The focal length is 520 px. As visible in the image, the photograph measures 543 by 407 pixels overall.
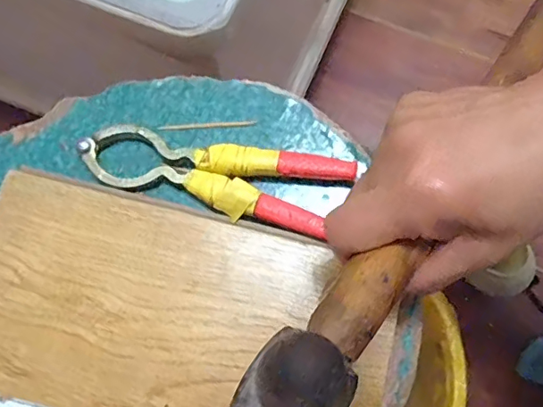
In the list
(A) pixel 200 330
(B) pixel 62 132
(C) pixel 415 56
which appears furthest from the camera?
(C) pixel 415 56

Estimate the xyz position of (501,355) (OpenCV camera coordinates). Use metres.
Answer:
(0.317, 0.210, 0.692)

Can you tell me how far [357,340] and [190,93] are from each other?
202 mm

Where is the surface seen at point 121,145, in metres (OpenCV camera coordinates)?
(-0.092, -0.036, 0.325)

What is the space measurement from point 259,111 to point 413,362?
17.4cm

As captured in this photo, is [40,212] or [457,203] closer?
[457,203]

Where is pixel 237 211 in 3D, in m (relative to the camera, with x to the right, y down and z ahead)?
(-0.019, 0.005, 0.295)

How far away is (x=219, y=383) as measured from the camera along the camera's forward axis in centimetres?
26.7

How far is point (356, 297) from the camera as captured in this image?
197 mm

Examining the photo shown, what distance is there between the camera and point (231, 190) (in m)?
0.296

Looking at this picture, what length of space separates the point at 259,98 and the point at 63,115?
0.399ft

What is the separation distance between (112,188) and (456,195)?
197 mm

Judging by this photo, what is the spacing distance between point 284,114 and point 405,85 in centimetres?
56.6

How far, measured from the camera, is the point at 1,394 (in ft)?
0.886

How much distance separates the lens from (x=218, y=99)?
32.7 centimetres

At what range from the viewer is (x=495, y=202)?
194 mm

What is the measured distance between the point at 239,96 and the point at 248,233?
9.1 centimetres

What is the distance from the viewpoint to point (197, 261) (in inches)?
11.16

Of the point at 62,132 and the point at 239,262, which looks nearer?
the point at 239,262

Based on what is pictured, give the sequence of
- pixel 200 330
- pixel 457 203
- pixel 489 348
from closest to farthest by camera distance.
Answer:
pixel 457 203 < pixel 200 330 < pixel 489 348

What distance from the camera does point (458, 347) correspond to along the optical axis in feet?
1.498

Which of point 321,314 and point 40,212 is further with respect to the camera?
point 40,212

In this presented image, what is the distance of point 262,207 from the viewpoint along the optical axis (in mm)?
294
